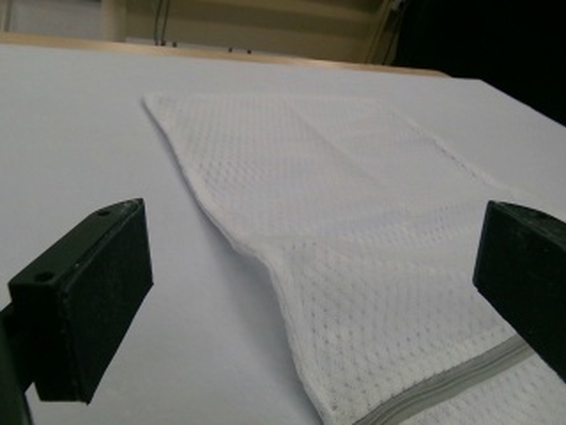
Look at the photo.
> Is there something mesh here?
Yes, there is.
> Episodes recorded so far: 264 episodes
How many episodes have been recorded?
264 episodes have been recorded.
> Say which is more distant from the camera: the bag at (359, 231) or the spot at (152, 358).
bag at (359, 231)
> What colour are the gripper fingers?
The gripper fingers are black.
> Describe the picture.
A mesh item with a zip lies flat on a table between two gripper fingers.
